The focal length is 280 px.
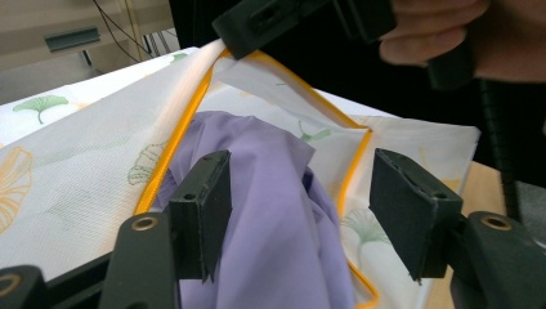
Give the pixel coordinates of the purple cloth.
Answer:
(271, 193)

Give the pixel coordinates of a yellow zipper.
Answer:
(187, 122)

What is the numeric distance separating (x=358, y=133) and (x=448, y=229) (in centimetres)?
27.5

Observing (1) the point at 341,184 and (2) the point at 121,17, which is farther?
(2) the point at 121,17

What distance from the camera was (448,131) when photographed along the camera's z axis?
332 millimetres

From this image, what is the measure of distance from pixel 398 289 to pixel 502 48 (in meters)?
0.164

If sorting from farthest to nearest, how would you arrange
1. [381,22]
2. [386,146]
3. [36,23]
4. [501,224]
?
[36,23] → [386,146] → [381,22] → [501,224]

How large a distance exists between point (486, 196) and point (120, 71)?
1.666ft

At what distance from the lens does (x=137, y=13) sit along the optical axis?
1.298 m

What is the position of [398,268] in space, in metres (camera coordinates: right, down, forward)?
(0.093, 0.084, 0.205)

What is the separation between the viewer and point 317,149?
0.307 m

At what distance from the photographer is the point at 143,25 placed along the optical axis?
1.345 m

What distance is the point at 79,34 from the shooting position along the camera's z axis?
3.880 feet

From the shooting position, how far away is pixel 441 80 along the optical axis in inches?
6.69

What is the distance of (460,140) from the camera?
31.8 centimetres

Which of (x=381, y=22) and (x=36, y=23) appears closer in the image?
(x=381, y=22)

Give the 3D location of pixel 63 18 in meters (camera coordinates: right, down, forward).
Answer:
(-0.847, -0.550, 1.120)

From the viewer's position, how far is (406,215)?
81mm

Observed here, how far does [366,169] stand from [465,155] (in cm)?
11.6
